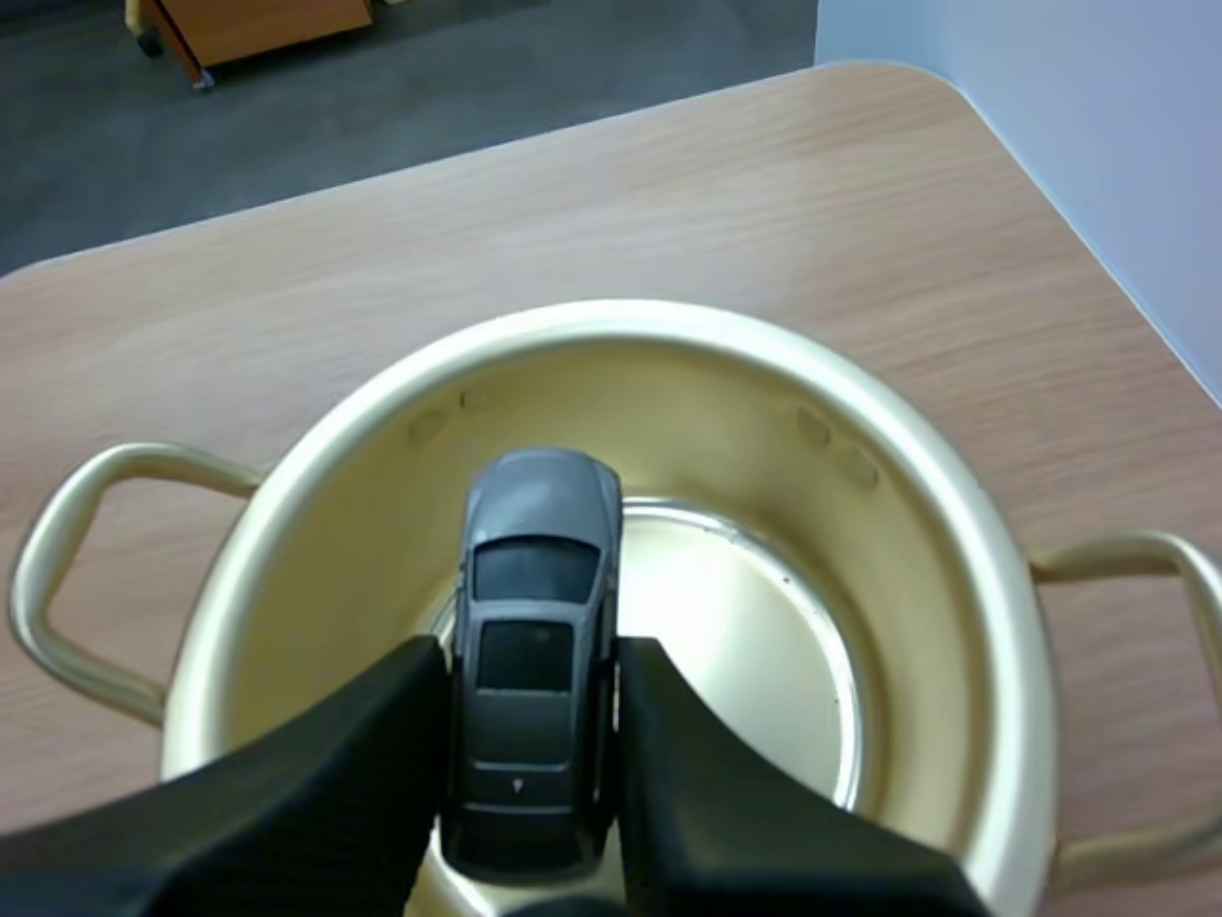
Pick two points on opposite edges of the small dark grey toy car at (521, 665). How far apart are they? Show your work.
Actual size ≈ 2.3 cm
Endpoints: (453, 663), (614, 668)
Size in pixels = √((614 − 453)² + (668 − 663)²) = 161 px
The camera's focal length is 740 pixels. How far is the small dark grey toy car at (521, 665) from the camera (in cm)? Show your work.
Distance from the camera = focal length × actual size ÷ size in pixels = 740 × 2.3 ÷ 161 = 10.6 cm
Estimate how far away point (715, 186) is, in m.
0.302
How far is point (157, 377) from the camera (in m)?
0.287
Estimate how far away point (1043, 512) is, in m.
0.215
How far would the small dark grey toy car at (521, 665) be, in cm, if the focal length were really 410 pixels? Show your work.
Distance from the camera = focal length × actual size ÷ size in pixels = 410 × 2.3 ÷ 161 = 5.9 cm
